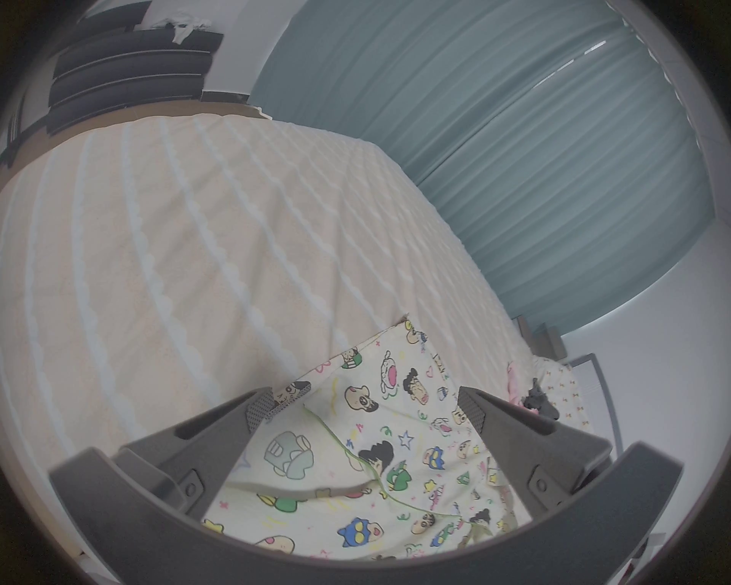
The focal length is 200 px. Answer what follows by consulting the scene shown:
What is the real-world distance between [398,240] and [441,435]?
1.404 ft

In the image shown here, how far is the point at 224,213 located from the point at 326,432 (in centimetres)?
28.8

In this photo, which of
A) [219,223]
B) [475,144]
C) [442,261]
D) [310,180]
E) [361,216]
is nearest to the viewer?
[219,223]

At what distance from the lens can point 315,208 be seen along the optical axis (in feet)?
1.106

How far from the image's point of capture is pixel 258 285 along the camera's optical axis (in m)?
0.209

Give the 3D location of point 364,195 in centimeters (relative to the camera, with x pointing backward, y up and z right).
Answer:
(-49.5, 25.9, 0.0)

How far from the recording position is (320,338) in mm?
228

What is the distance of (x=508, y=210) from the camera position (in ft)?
3.259

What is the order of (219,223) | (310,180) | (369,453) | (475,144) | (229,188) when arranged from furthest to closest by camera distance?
(475,144)
(310,180)
(229,188)
(219,223)
(369,453)

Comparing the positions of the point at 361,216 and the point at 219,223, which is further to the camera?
the point at 361,216

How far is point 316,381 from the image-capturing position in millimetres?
197

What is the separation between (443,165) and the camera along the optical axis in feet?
3.312

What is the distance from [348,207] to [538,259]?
1.366 metres

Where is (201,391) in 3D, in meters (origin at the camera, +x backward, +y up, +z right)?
(-0.127, -0.085, -0.138)

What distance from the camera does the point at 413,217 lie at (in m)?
0.665

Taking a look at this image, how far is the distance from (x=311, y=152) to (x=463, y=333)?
24.83 inches

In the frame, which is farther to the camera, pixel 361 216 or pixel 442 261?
pixel 442 261

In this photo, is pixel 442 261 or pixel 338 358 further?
pixel 442 261

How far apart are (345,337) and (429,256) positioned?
42.4 cm

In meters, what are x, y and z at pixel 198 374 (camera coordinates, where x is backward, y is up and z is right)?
(-0.131, -0.071, -0.143)

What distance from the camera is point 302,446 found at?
153 mm

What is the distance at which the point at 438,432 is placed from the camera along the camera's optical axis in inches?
10.58

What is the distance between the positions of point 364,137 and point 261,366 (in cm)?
140.5
